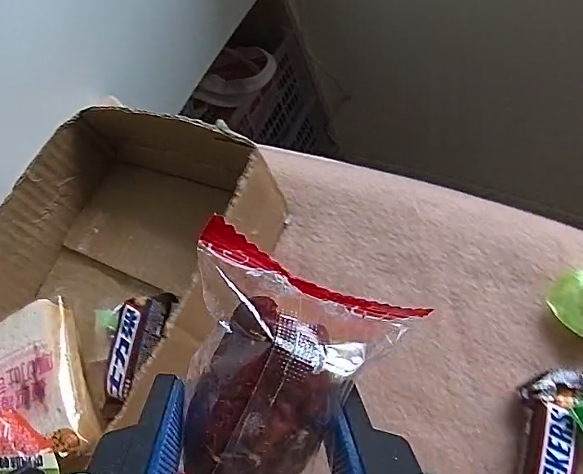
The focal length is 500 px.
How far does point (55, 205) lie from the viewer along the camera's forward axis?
33.6cm

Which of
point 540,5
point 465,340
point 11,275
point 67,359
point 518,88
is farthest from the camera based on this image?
point 518,88

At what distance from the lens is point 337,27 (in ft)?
2.51

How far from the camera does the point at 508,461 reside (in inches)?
8.25

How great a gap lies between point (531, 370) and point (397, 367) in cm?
7.1

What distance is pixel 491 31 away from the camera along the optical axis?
2.052 feet

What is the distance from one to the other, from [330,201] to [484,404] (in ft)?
0.48

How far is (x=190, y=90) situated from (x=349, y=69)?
361 millimetres

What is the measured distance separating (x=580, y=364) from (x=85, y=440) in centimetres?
26.1

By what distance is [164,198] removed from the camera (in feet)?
1.11

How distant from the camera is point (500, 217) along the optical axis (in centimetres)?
27.0

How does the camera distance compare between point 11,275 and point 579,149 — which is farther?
point 579,149

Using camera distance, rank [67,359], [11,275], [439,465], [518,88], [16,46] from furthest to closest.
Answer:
1. [518,88]
2. [16,46]
3. [11,275]
4. [67,359]
5. [439,465]

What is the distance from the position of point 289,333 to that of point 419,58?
0.74 meters

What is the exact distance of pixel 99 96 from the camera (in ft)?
1.52

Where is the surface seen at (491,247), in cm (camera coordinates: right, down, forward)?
(11.0, 0.5, 26.2)

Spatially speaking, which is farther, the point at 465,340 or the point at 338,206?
the point at 338,206

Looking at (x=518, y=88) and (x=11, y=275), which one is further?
(x=518, y=88)

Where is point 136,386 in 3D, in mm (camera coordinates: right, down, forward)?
(-69, 67, 212)

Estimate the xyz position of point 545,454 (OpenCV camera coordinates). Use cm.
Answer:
(11.6, 9.5, 19.1)

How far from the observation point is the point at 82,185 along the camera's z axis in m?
0.35

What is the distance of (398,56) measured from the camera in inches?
30.07

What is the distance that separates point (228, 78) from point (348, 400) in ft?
2.36
